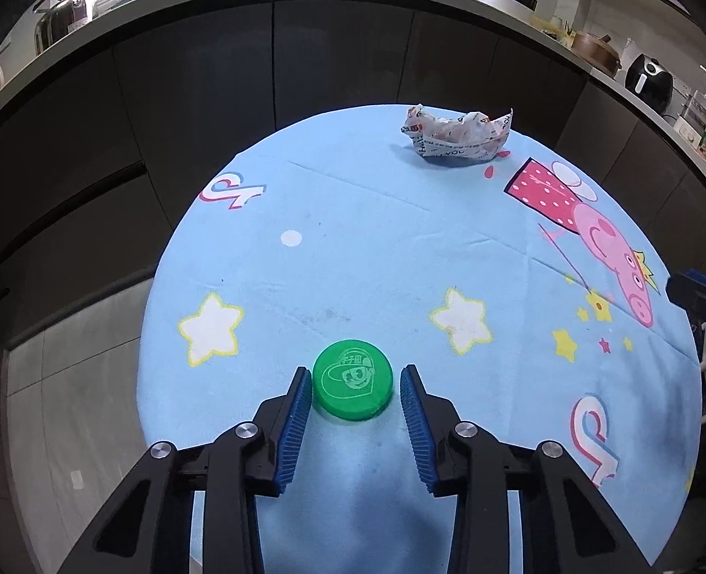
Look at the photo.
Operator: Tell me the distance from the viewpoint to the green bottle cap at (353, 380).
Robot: 124 mm
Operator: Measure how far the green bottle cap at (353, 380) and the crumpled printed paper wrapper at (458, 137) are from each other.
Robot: 225 mm
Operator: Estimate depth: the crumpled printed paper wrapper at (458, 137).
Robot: 227 mm
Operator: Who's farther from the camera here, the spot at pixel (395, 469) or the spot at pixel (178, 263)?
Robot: The spot at pixel (178, 263)
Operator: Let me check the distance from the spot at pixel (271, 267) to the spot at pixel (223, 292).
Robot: 31 mm
